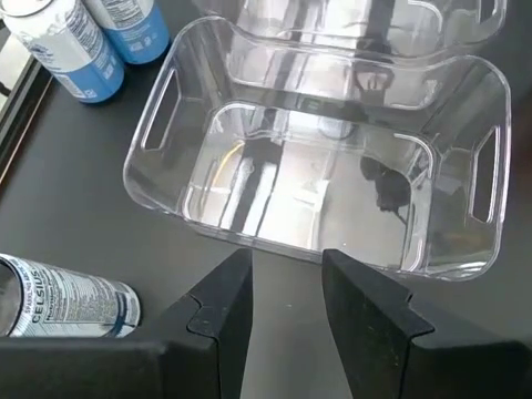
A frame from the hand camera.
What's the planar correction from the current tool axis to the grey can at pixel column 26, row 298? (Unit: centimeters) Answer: left by 13.1; down by 5.3
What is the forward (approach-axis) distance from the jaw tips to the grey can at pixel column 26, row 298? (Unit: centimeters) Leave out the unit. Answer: 5.8
